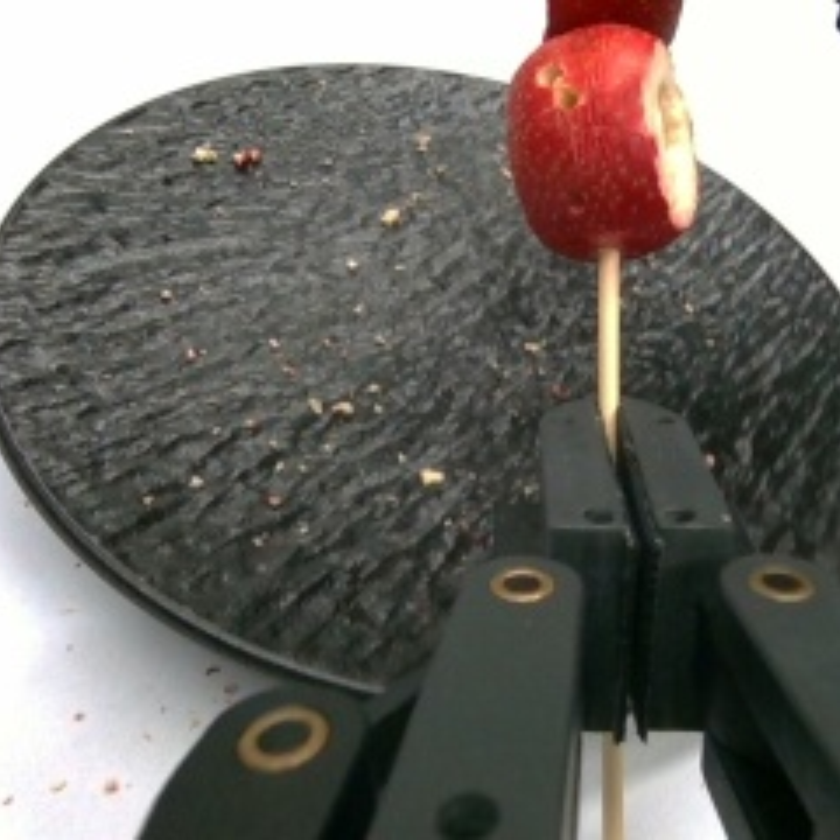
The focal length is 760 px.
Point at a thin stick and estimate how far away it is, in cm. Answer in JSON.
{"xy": [617, 796], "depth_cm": 8.8}
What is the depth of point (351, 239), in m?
0.20
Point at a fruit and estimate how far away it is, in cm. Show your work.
Location: (603, 162)
Edge pixels: (508, 154), (692, 132)
Size in the image = sqrt((692 - 508)**2 + (154 - 132)**2) = 185 px
Real size ~ 2.3 cm
Distance from the camera = focal length * real size / size in the image = 760 * 2.3 / 185 = 9.4 cm
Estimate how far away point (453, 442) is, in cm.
16.6
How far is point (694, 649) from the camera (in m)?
0.08
